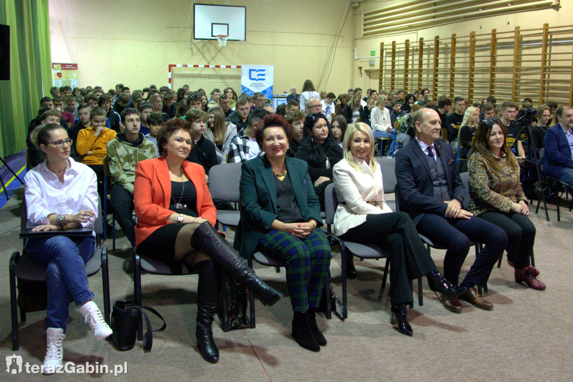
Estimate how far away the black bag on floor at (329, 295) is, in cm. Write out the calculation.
Edges: (327, 276), (346, 318)
Actual span ≈ 27.1 cm
Span in the image = √((346 − 327)² + (318 − 276)²) = 46 px
Focal length ≈ 480 px
Depth = focal length × actual span ÷ span in the image = 480 × 27.1 ÷ 46 = 282.8 cm
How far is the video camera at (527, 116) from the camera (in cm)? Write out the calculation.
Edges: (515, 119), (536, 119)
Actual span ≈ 23.5 cm
Span in the image = 536 − 515 = 21 px
Depth = focal length × actual span ÷ span in the image = 480 × 23.5 ÷ 21 = 537.1 cm
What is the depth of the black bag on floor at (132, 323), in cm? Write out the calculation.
Edges: (111, 325), (165, 325)
Actual span ≈ 26.4 cm
Span in the image = 165 − 111 = 54 px
Depth = focal length × actual span ÷ span in the image = 480 × 26.4 ÷ 54 = 234.7 cm
